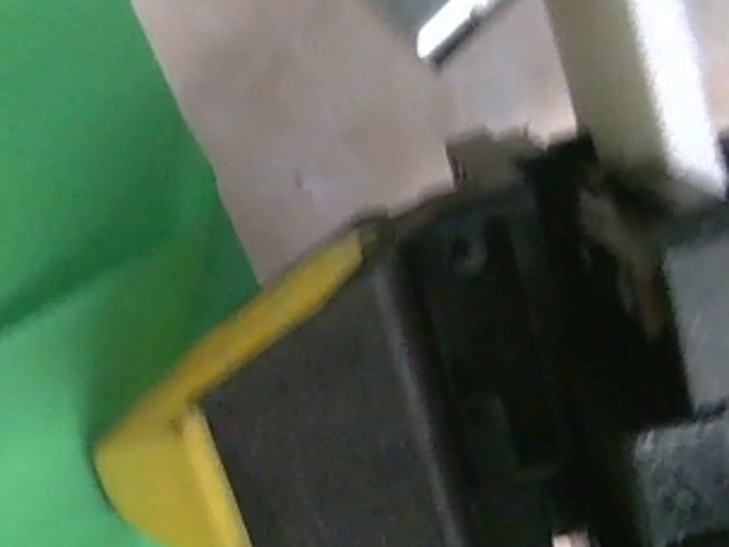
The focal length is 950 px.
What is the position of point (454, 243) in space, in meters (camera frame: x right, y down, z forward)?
(0.012, -0.004, 0.137)

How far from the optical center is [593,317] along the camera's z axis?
0.14m

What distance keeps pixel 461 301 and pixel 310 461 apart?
3.2 centimetres

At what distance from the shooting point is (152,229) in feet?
0.60

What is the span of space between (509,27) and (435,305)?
0.15 metres

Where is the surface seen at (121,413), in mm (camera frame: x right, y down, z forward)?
(-46, 26, 172)

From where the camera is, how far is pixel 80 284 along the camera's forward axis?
0.17 m

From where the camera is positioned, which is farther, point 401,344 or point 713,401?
point 401,344

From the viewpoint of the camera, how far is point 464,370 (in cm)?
14.2

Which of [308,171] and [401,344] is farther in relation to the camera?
[308,171]

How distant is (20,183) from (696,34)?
261mm

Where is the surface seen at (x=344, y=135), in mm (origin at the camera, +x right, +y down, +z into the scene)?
(-5, -31, 223)

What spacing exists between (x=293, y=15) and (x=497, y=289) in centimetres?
10.4

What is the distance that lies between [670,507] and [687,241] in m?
0.03

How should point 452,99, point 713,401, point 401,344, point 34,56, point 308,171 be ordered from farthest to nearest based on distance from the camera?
point 452,99, point 308,171, point 34,56, point 401,344, point 713,401

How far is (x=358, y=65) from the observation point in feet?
0.75

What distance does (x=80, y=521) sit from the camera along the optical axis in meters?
0.16

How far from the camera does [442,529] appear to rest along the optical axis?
5.52 inches

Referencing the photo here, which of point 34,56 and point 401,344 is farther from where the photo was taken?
point 34,56

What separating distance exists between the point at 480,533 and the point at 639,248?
55mm

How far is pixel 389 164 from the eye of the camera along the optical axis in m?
0.23

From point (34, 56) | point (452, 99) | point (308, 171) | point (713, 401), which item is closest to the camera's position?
point (713, 401)

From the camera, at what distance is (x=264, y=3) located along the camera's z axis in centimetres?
21.1
